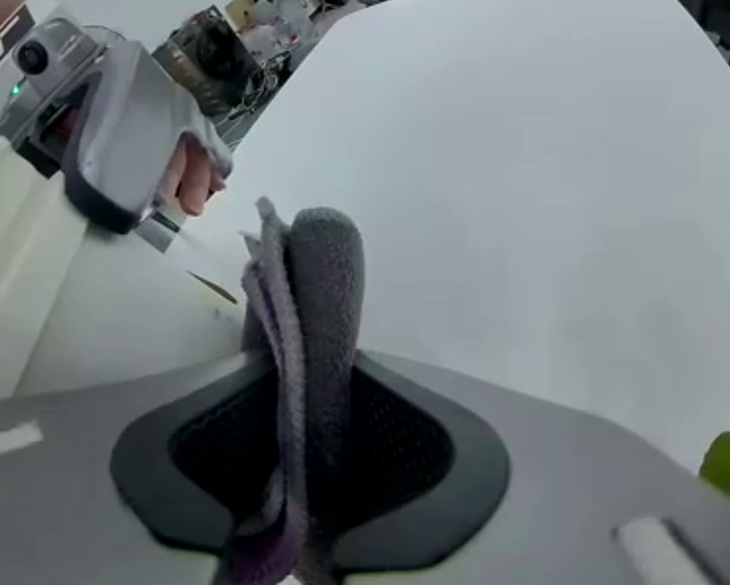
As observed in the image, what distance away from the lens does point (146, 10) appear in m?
1.50

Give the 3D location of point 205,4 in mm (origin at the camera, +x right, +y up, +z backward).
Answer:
(-1652, 2976, -1894)

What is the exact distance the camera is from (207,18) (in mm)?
1600

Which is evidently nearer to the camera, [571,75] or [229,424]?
[229,424]

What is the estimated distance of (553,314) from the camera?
0.16 m

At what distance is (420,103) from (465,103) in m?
0.05

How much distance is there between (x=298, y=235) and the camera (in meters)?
0.09

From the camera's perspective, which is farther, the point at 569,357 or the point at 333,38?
the point at 333,38

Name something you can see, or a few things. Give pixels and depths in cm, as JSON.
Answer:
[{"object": "folded cloth", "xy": [302, 308], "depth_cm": 8.8}]

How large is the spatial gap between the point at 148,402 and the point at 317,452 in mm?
51

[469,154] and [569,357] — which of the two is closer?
[569,357]

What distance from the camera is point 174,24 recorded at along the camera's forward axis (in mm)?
1756

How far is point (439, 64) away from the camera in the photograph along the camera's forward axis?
27.6 cm

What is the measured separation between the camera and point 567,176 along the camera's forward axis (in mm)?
183

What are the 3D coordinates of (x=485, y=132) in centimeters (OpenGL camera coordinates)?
(10.6, 12.8, -22.2)

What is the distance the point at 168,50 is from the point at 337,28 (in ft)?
8.00

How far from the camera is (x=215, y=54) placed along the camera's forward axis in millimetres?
1829

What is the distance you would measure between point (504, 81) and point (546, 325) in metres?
0.23
